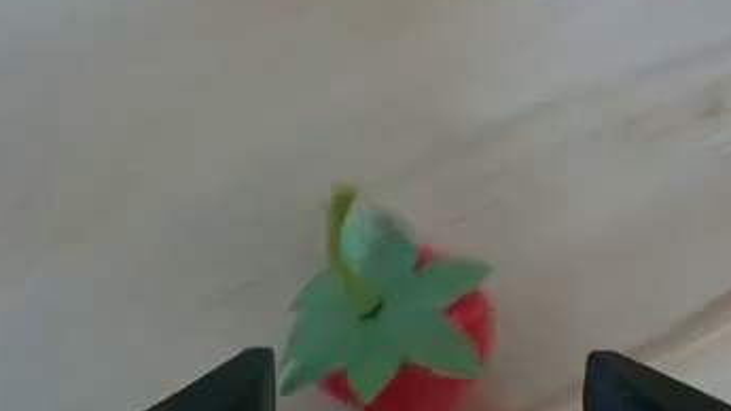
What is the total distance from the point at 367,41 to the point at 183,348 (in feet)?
0.23

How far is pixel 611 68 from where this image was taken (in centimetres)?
13.8

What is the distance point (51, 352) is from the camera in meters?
0.14

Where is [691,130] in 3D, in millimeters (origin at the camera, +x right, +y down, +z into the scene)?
(67, -15, 142)

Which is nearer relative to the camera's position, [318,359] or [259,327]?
[318,359]

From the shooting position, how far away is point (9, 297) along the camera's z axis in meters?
0.13

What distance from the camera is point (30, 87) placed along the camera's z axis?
0.13 m

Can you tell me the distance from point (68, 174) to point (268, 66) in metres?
0.04

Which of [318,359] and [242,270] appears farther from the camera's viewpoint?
[242,270]

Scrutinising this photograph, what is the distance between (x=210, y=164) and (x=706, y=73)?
100 mm

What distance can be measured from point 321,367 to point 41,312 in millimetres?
61

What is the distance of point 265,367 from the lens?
9.8cm

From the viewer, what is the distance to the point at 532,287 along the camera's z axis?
144 mm

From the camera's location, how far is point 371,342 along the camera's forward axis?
4.24 inches

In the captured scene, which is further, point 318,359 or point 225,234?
point 225,234

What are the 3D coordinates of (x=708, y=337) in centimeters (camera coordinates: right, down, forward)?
(7.7, 3.0, 15.1)

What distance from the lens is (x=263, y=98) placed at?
0.13 meters

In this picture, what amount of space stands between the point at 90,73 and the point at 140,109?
1.1 cm

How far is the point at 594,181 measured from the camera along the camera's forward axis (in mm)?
141

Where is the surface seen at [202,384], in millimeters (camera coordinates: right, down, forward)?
(-22, 24, 89)

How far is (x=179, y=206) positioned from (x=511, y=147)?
66 mm
